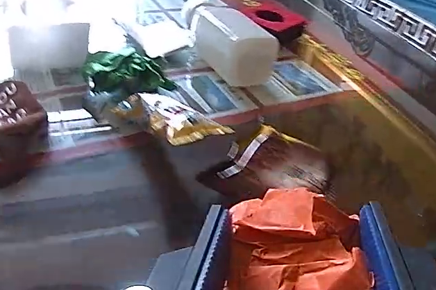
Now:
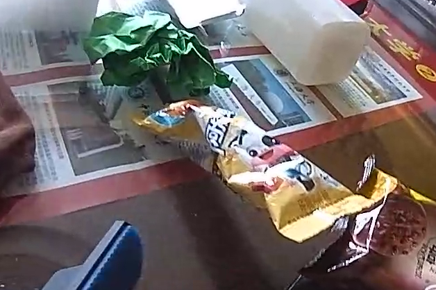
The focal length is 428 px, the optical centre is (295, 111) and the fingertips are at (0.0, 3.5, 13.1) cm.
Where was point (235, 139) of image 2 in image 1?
[163, 110]
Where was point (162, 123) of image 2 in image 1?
[124, 108]
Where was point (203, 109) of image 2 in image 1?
[146, 95]
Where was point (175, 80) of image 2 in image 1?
[137, 86]
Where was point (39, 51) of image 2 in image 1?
[53, 80]
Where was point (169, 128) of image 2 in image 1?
[128, 110]
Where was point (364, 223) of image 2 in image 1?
[244, 153]
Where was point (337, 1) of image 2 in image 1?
[258, 27]
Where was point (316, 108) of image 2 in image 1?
[244, 102]
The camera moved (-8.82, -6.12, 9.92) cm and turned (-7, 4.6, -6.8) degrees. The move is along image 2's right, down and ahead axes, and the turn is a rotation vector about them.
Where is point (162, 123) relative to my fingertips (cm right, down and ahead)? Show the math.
Same point in image 1: (124, 108)
Lens distortion: large, but it has little effect on this depth
Corrected for the turn = (124, 108) rotated by (7, -4.6, 6.8) degrees = (85, 31)
Disparity in y = 31 − 123 = -92 px
Pixels from centre = 31 − 111 = -80 px
Depth = (focal length × move down − pixels from centre × move ahead) ÷ disparity = (428 × (-6.12) − (-80) × 9.92) ÷ (-92) = (-2619.36 − (-793.6)) ÷ (-92) = -1825.76 ÷ (-92) = 19.8 cm
Right of the camera ≈ -6.4 cm
Down from the camera ≈ 0.6 cm
Offset = (right, down, depth) − fingertips = (-6.4, 0.6, 19.8) − (0.0, 3.5, 13.1) = (-6.4, -2.9, 6.7) cm
Between the fingers? no
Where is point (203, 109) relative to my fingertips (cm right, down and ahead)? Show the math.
Same point in image 1: (146, 95)
Lens distortion: too large to triangulate
Estimated depth ≈ 19.0 cm
Right of the camera = (x − centre x) × depth ÷ focal length = (203 − 295) × 19.0 ÷ 428 = -4.1 cm
Down from the camera = (y − centre y) × depth ÷ focal length = (109 − 111) × 19.0 ÷ 428 = -0.1 cm
Offset = (right, down, depth) − fingertips = (-4.1, -0.1, 19.0) − (0.0, 3.5, 13.1) = (-4.1, -3.6, 5.9) cm
Between the fingers? no
